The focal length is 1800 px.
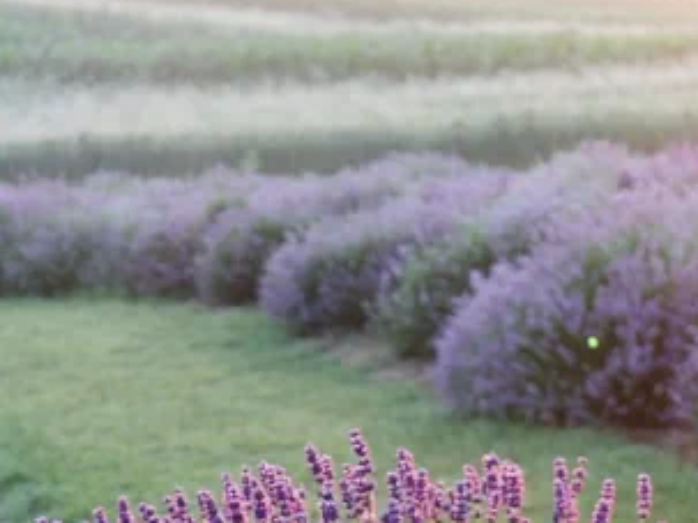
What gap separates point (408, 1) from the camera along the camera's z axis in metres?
57.5

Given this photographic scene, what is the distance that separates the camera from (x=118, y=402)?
9.31 m

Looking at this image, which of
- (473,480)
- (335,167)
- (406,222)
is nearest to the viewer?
(473,480)

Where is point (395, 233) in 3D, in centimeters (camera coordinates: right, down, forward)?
(30, -17, 1151)

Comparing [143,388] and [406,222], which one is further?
[406,222]

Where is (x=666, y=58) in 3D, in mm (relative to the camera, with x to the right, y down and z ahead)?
(6266, -3986, 35543)

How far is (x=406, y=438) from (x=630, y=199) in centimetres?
224

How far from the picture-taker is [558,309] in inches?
319

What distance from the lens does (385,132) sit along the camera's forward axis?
2307 cm

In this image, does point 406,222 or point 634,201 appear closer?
point 634,201

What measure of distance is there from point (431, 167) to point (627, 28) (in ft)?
104

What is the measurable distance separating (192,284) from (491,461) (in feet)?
35.5

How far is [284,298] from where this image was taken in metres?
11.8

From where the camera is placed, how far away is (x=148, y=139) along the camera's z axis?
25.4 m

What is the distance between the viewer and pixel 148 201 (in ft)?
54.4

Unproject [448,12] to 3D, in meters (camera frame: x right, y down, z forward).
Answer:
(3.08, -7.67, 56.06)

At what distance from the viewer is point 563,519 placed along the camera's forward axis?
338cm

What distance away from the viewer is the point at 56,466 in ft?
25.3

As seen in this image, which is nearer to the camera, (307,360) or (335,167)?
(307,360)

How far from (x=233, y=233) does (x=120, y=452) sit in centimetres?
585

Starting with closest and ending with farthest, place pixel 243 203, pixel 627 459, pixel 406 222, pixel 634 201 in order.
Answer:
pixel 627 459 → pixel 634 201 → pixel 406 222 → pixel 243 203

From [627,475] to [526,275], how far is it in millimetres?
1793

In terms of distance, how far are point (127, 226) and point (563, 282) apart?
7479 millimetres
